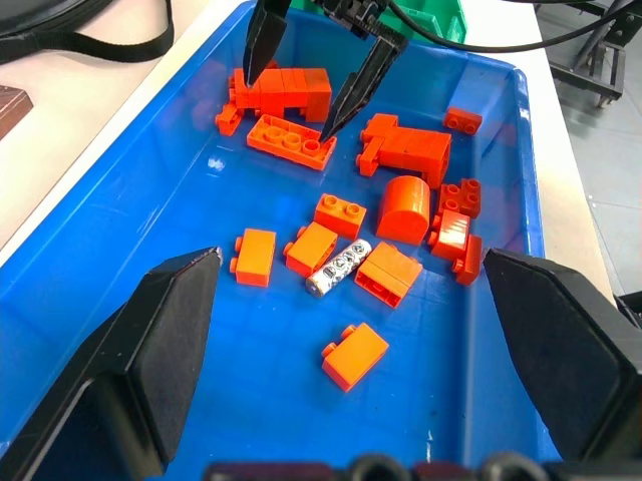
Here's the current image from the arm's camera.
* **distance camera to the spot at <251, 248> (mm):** 225
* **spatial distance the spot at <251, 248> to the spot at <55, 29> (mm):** 274
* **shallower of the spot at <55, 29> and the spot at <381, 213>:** spot at <381, 213>
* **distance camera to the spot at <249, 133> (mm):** 281
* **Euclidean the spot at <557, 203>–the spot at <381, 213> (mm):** 158
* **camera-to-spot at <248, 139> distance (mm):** 281
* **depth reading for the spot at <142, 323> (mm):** 66
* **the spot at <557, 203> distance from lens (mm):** 306
